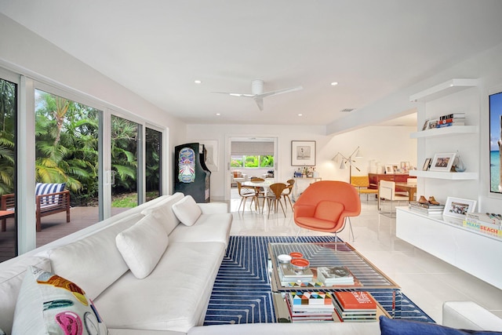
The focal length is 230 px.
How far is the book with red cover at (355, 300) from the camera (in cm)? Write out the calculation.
Endpoints: (336, 301), (376, 301)
Actual span ≈ 25.2 cm
Apparent span = 376 - 336 = 40 px
Depth = focal length × actual span / apparent span = 230 × 25.2 / 40 = 144.9 cm
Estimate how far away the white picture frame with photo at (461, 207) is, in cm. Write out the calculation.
Endpoints: (444, 205), (475, 210)
Actual span ≈ 36.0 cm
Apparent span = √((475 - 444)² + (210 - 205)²) = 31 px
Depth = focal length × actual span / apparent span = 230 × 36.0 / 31 = 267.1 cm
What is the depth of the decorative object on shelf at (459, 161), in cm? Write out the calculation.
Endpoints: (457, 152), (464, 171)
Actual span ≈ 24.7 cm
Apparent span = √((464 - 457)² + (171 - 152)²) = 20 px
Depth = focal length × actual span / apparent span = 230 × 24.7 / 20 = 284.1 cm
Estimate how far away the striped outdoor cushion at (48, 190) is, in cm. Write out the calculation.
Endpoints: (35, 187), (66, 187)
Actual span ≈ 31.6 cm
Apparent span = 66 - 35 = 31 px
Depth = focal length × actual span / apparent span = 230 × 31.6 / 31 = 234.5 cm
